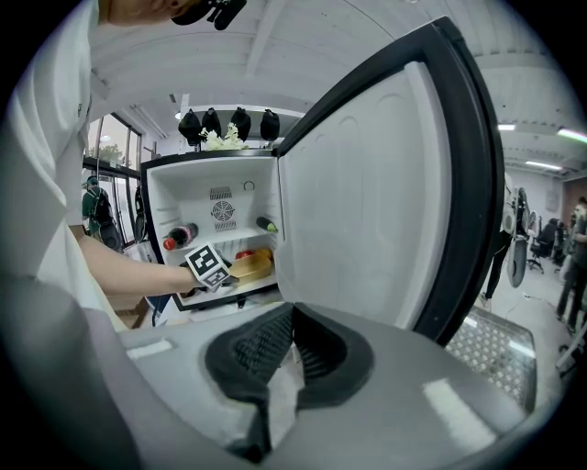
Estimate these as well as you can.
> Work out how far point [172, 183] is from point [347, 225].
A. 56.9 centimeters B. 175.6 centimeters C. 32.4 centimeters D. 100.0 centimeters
A
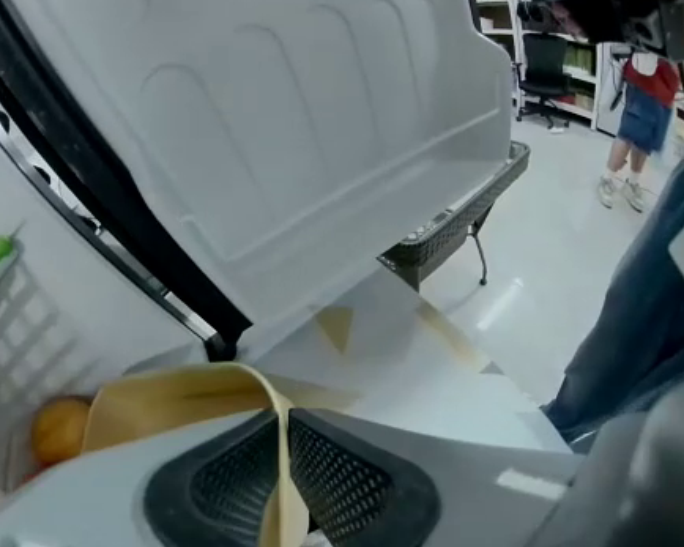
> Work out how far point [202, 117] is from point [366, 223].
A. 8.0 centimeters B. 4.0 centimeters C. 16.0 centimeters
C
